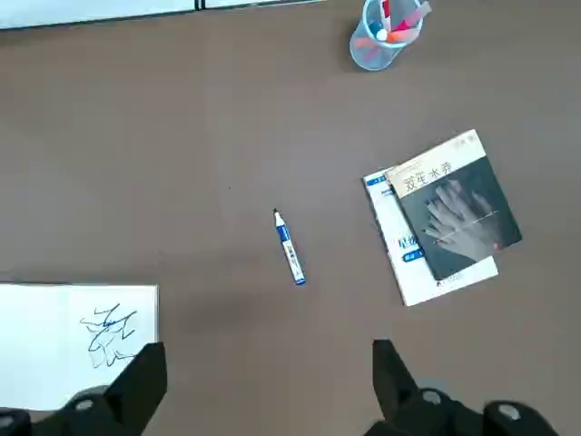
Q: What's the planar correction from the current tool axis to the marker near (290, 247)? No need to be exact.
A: Move 1 cm right and 4 cm down.
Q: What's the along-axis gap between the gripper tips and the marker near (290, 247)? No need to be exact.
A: Still 44 cm.
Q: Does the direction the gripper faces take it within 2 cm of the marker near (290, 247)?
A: no
